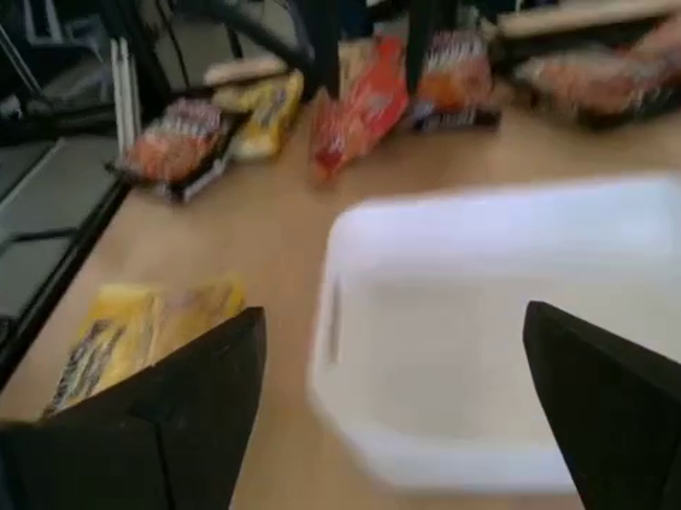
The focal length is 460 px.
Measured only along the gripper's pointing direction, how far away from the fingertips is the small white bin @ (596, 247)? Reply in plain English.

Around 167 millimeters to go.

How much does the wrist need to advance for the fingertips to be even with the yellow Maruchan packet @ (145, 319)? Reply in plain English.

Close to 151 millimeters.

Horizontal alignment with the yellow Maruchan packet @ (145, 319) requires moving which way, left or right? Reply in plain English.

That's left.

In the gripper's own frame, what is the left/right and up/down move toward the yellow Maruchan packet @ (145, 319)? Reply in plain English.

The gripper should go 133 millimeters to the left and 82 millimeters down.

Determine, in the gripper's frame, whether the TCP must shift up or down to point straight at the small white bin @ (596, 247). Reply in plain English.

For pointing at the small white bin @ (596, 247), the required vertical shift in the gripper frame is down.

